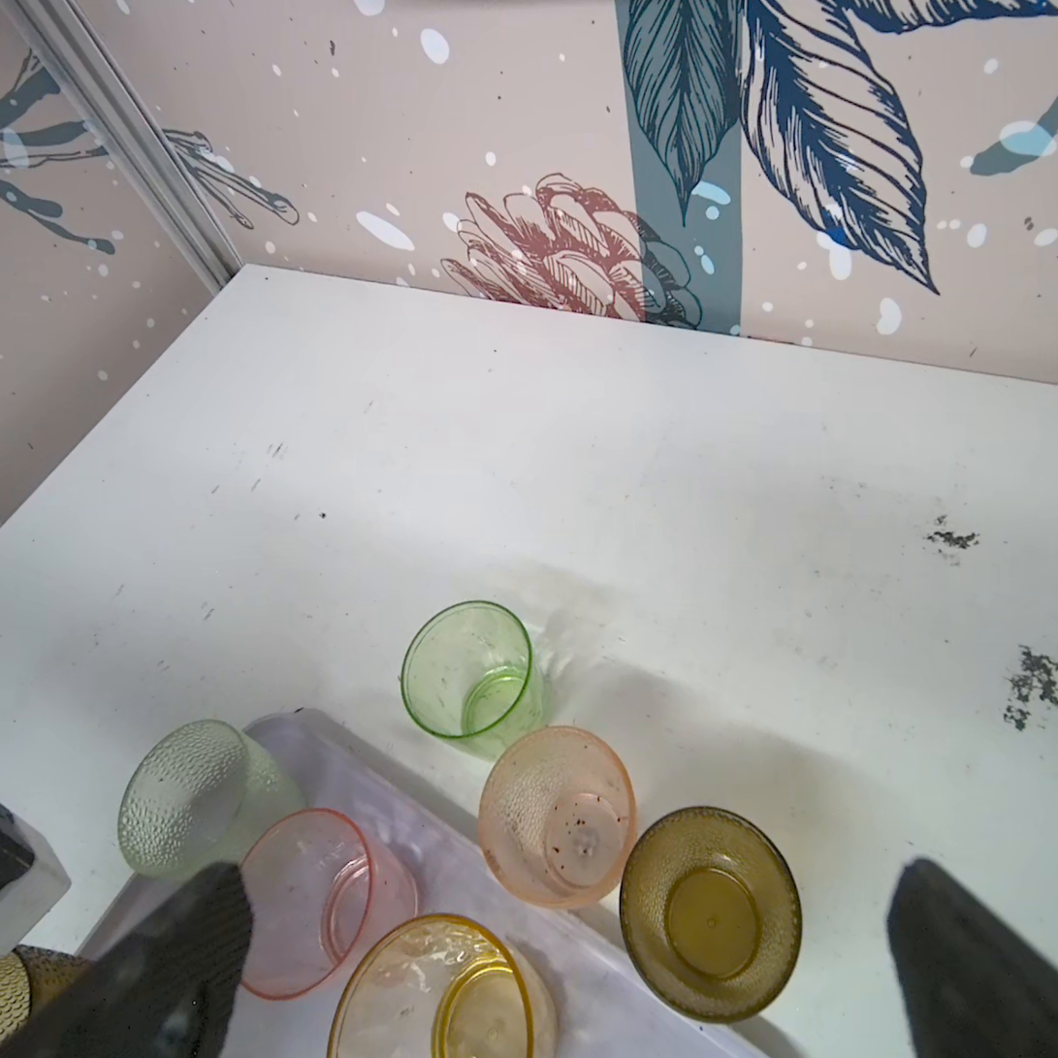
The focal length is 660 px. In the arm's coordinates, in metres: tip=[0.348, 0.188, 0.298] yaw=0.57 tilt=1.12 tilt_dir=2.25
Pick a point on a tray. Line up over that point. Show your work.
Tray: at (634, 1055)
Going straight down, the gripper lands at: (678, 988)
Offset right in the picture ≈ -0.029 m
Offset up in the picture ≈ -0.021 m
Picture right, in the arm's axes = (cos(yaw), sin(yaw)) = (cos(0.57), sin(0.57)) = (0.842, 0.540)
Picture up, in the arm's axes = (-sin(yaw), cos(yaw)) = (-0.540, 0.842)
Move = offset right × picture right + offset up × picture up = -0.029 × (0.842, 0.540) + (-0.021) × (-0.540, 0.842) = (-0.013, -0.033) m
Goal = tip + move = (0.348, 0.188) + (-0.013, -0.033) = (0.335, 0.155) m
Length of the move = √((-0.013)² + (-0.033)²) = 0.035 m
Lined up already (within 0.02 m)? 0.035 ≥ 0.02, so no
